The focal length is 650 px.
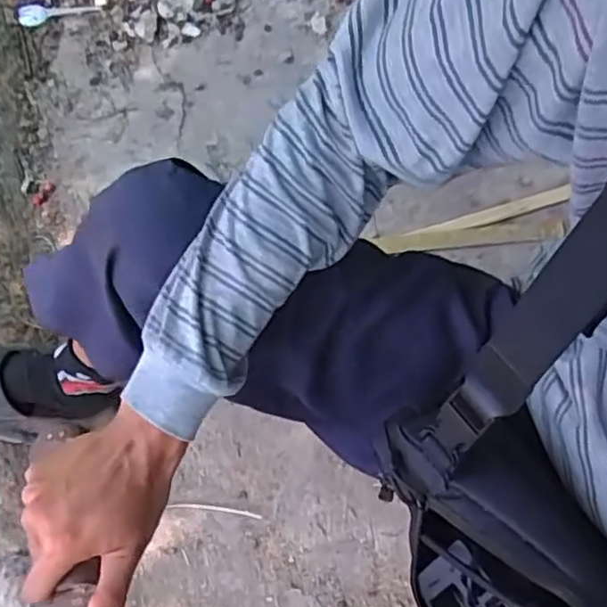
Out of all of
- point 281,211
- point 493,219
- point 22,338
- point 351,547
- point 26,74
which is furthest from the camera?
point 26,74

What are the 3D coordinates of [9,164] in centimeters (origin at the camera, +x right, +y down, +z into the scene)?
(-52.0, -23.6, 118.8)

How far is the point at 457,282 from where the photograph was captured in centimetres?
57.8

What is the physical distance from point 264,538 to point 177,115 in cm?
80.0

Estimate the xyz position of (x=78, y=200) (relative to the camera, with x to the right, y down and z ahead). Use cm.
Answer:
(-39.3, -17.0, 116.6)

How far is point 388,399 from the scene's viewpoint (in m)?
0.578

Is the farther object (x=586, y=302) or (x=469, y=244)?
(x=469, y=244)

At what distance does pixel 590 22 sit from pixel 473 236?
0.809m

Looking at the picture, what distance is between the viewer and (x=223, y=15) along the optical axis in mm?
1383

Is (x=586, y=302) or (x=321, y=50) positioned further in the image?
(x=321, y=50)

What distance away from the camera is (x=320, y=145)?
1.455ft

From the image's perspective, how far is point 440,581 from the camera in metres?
0.421

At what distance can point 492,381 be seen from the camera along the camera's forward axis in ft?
1.252

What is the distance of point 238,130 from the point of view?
1.252m

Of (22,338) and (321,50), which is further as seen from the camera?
(321,50)

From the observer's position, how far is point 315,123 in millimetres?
442

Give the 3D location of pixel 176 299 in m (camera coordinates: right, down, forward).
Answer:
(-0.089, -0.001, 0.461)

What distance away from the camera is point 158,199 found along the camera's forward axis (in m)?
0.506

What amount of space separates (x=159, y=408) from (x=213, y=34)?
110.3 cm

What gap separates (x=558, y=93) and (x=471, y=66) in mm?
45

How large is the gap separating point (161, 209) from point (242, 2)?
1025 mm

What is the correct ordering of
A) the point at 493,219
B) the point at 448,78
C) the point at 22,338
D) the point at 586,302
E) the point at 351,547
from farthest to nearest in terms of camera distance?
the point at 493,219 → the point at 22,338 → the point at 351,547 → the point at 448,78 → the point at 586,302

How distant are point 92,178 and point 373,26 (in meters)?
0.882
